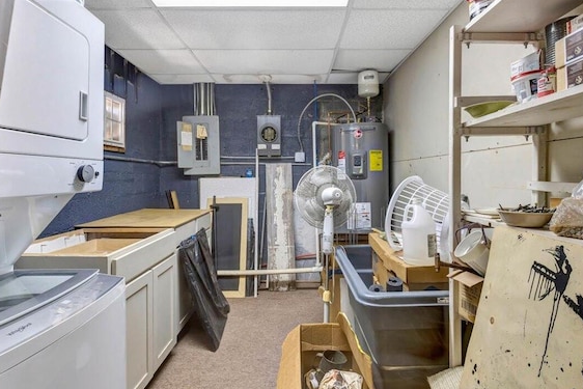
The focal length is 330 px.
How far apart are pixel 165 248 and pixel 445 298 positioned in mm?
1693

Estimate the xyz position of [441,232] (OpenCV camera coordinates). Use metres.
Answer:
(0.66, 0.17, 1.45)

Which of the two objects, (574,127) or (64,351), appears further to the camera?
(574,127)

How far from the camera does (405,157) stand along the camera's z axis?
3142mm

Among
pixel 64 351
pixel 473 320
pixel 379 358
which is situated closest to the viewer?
pixel 64 351

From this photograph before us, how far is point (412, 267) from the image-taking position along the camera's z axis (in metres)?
1.53

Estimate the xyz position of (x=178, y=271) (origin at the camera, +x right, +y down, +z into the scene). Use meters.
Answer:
(-0.85, 0.58, 2.47)

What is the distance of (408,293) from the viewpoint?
1.38 metres

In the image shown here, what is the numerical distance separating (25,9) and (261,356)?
2262 millimetres

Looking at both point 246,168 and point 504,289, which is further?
point 246,168

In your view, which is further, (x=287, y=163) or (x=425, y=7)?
(x=287, y=163)

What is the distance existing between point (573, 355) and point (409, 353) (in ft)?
2.55

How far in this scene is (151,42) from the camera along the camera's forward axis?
266 cm

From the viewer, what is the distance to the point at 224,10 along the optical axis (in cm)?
218

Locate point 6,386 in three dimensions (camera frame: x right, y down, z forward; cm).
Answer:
(-64, 43, 73)

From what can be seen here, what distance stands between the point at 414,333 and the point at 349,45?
2.27 metres

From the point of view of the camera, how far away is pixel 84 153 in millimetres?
1313

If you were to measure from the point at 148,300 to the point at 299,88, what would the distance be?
9.39ft

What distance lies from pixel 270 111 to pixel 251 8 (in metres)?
1.70

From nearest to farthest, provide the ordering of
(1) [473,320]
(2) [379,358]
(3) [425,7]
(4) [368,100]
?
(1) [473,320], (2) [379,358], (3) [425,7], (4) [368,100]

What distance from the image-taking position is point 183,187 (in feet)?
12.8

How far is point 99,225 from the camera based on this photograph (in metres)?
2.24

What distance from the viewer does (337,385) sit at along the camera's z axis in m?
1.48
